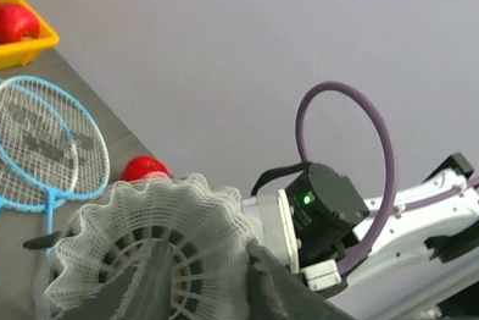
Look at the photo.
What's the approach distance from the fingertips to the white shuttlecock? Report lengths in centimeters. 0.6 cm.
